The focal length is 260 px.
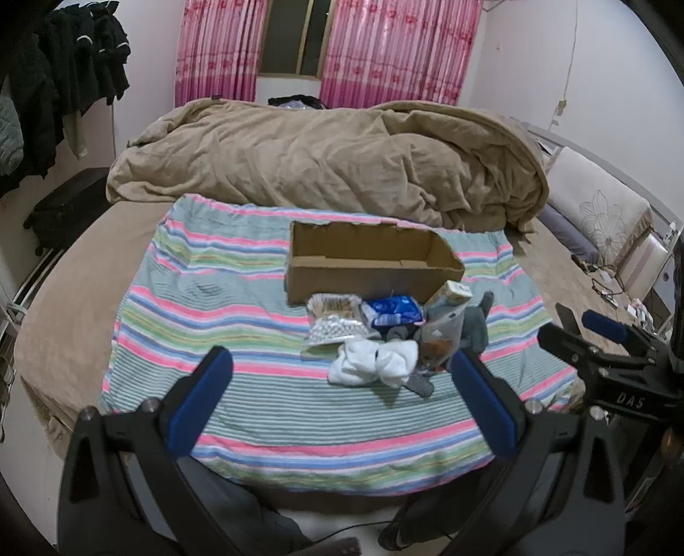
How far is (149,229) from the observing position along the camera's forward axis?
1.486ft

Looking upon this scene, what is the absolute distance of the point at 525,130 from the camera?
1.494ft

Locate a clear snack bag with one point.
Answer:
(440, 338)

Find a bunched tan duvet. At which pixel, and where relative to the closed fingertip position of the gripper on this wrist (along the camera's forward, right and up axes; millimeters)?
[333,162], offset (417, -14, 291)

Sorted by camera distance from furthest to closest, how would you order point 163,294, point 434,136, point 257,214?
point 434,136
point 257,214
point 163,294

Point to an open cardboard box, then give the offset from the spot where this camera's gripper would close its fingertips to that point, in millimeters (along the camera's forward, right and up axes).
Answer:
(371, 274), offset (206, 40, 38)

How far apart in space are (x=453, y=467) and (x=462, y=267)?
0.934ft

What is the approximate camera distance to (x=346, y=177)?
0.545 metres

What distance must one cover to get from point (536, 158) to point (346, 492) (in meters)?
0.775

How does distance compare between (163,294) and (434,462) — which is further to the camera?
(163,294)

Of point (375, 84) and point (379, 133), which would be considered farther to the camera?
point (375, 84)

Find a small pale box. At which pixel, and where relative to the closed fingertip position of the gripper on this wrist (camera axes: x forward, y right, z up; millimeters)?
[450, 293], offset (206, 152, 13)

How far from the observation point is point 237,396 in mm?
242

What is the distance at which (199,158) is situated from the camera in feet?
1.687

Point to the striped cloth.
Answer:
(238,309)

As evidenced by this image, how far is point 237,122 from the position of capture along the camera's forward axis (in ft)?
2.028

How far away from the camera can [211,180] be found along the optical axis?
0.521m

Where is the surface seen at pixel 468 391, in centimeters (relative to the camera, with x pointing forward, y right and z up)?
(9.2, 5.3, -4.8)

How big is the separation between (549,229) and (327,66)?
244.1cm

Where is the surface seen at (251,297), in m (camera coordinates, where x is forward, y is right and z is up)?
(0.339, -0.119, -0.028)

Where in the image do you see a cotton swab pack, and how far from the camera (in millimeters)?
[333, 319], 297 millimeters

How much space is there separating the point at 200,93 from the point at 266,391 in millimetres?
2984

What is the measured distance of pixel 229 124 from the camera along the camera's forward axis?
0.595m
